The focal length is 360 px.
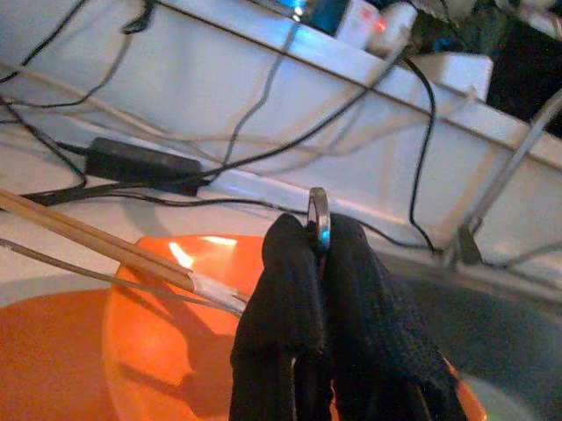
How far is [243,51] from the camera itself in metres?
0.443

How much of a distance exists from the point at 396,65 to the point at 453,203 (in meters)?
0.252

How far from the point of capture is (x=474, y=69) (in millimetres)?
451

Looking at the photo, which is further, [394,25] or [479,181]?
[479,181]

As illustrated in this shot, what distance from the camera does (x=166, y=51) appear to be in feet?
1.422

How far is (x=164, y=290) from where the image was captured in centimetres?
18.6

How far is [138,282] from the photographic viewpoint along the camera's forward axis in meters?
0.177

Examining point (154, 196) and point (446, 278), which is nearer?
point (154, 196)

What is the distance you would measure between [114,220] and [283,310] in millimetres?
338

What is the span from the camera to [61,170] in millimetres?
396

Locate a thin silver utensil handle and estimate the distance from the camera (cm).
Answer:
(316, 210), 8.7 cm

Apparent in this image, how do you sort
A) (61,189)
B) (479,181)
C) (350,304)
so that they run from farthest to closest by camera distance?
(479,181) > (61,189) > (350,304)

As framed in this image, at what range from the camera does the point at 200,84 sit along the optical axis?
1.491ft

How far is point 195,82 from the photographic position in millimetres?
453

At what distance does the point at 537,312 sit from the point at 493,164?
0.251 metres

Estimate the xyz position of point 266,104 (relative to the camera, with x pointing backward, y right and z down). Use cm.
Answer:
(-47.2, -2.1, -14.2)

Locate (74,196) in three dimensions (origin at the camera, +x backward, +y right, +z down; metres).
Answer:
(-0.356, -0.209, -0.015)

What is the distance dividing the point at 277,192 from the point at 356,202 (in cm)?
13.0
